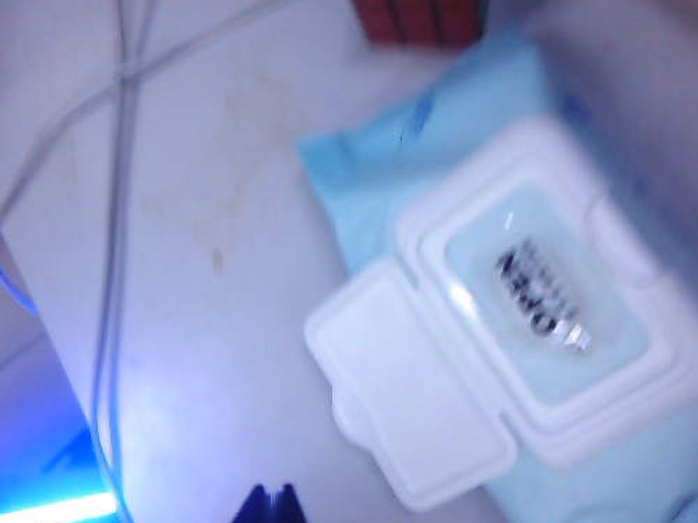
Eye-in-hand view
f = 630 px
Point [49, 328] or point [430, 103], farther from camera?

Point [49, 328].

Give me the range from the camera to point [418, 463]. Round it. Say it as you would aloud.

Twenty-seven centimetres.

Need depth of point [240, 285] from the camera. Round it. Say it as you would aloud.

Thirty-three centimetres.

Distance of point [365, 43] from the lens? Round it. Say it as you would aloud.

Thirty-three centimetres.

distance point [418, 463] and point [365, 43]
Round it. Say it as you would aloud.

Twenty-one centimetres.

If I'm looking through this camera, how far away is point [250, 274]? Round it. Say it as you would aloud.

Thirty-three centimetres.

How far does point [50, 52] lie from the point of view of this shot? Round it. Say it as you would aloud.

Thirty-eight centimetres.

